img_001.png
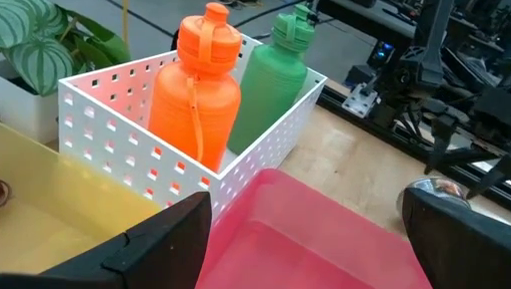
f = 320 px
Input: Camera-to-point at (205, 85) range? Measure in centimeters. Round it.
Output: 25 centimeters.
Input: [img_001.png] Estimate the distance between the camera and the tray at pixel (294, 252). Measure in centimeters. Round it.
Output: 33 centimeters.
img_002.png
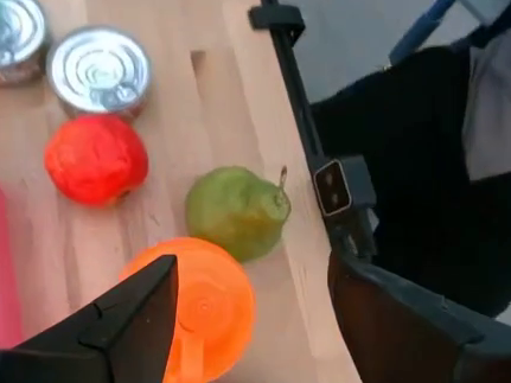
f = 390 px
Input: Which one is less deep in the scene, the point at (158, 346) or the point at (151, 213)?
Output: The point at (158, 346).
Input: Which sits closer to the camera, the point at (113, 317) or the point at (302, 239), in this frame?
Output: The point at (113, 317).
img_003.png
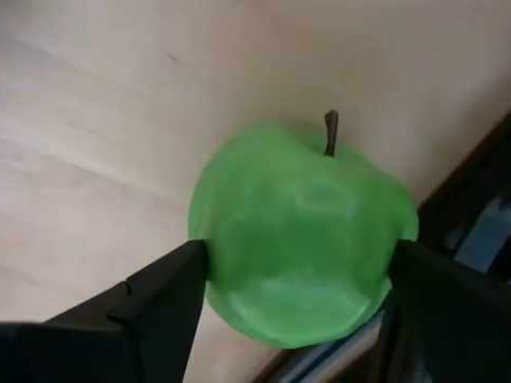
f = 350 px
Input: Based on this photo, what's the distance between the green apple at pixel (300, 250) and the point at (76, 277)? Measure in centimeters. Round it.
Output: 15 centimeters.
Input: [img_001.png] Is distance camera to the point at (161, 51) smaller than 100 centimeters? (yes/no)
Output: No.
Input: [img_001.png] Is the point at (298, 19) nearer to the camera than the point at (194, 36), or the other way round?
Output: The point at (194, 36).
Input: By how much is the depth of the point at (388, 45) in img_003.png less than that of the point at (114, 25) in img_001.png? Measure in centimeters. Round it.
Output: 250 centimeters.
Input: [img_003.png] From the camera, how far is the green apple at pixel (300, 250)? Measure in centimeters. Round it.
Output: 9 centimeters.
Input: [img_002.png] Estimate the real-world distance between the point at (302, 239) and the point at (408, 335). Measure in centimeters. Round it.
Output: 28 centimeters.
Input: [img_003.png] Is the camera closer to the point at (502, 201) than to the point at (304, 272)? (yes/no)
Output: No.
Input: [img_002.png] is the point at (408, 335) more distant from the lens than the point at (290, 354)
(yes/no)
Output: No.
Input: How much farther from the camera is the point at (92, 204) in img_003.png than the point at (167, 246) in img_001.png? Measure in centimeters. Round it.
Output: 8 centimeters.
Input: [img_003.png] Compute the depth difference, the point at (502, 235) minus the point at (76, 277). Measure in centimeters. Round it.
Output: -6 centimeters.
